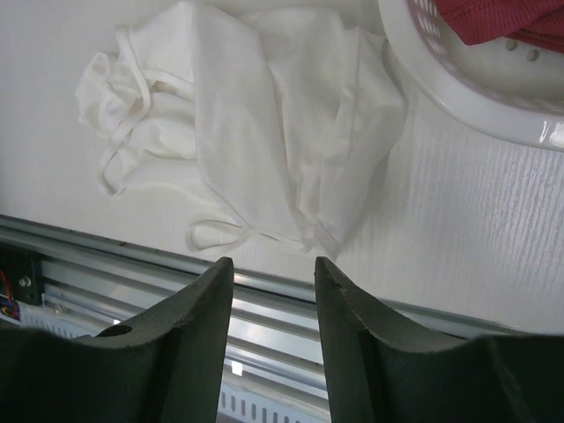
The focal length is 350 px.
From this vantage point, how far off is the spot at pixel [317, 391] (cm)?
28.9 cm.
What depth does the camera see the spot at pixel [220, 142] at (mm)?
220 mm.
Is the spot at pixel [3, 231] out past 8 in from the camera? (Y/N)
Y.
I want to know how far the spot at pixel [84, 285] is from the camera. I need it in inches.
15.3 in.
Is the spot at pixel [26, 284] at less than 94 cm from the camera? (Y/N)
Y.
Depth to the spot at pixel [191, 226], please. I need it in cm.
30.7 cm.
